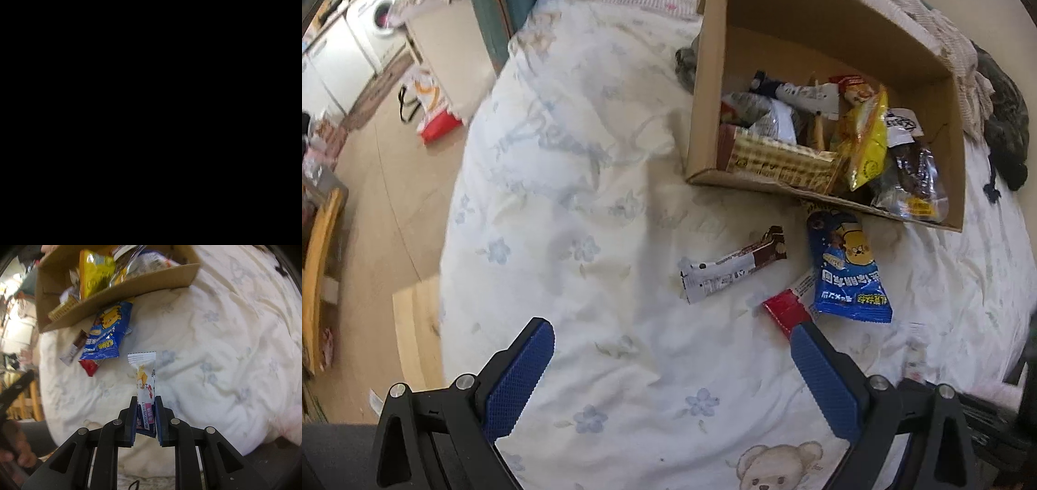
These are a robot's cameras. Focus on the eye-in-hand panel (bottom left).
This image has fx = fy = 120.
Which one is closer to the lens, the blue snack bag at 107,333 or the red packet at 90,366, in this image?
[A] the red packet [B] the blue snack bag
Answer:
[B] the blue snack bag
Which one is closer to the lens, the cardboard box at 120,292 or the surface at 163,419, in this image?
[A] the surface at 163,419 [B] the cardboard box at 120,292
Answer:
[A] the surface at 163,419
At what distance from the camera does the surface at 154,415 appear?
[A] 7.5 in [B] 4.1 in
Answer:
[B] 4.1 in
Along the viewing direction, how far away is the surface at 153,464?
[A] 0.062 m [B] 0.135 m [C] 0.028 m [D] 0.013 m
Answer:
[B] 0.135 m
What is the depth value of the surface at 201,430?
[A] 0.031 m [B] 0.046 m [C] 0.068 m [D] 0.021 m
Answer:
[C] 0.068 m
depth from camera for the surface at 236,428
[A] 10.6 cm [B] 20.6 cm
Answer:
[A] 10.6 cm
